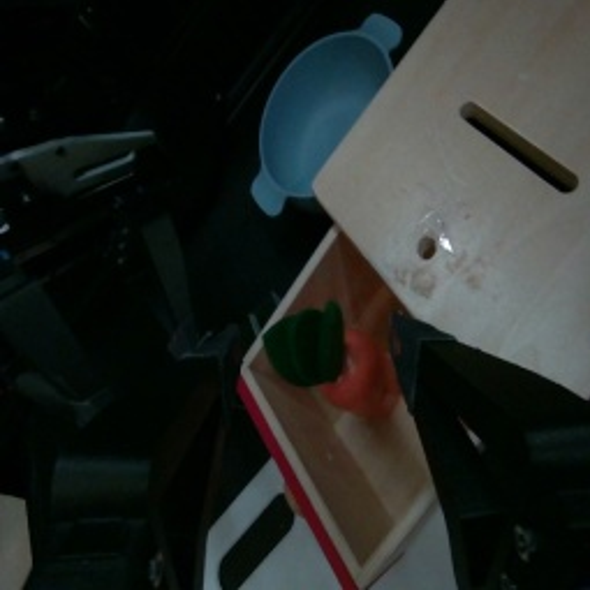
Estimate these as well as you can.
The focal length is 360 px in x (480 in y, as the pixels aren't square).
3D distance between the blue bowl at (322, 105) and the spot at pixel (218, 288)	17.2 centimeters
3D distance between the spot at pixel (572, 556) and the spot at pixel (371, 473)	20.4 centimeters
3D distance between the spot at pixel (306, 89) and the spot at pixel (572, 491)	32.7 centimeters
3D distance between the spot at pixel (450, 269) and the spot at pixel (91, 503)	15.3 centimeters
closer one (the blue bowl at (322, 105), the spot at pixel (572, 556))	the spot at pixel (572, 556)
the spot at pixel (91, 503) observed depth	7.1 centimeters
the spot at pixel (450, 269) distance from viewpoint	16.8 centimeters
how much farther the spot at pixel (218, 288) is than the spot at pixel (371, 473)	12.2 centimeters
